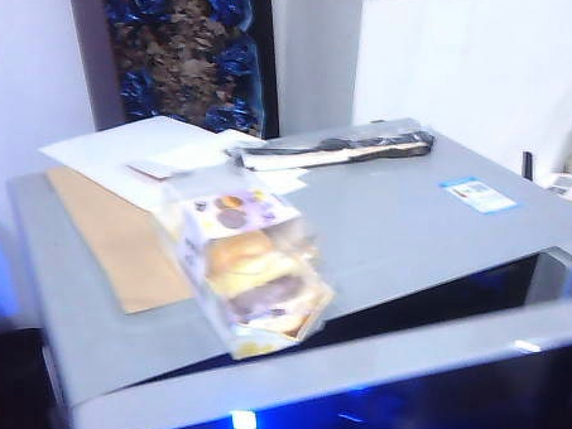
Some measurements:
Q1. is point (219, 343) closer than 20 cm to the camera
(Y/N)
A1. N

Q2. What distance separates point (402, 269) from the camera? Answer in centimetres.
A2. 41.4 cm

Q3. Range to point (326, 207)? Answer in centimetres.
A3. 48.9 cm

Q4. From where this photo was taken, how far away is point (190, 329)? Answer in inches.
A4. 13.7 in

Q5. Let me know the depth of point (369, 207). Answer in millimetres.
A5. 493 mm

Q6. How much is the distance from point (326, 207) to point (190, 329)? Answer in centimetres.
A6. 18.5 cm

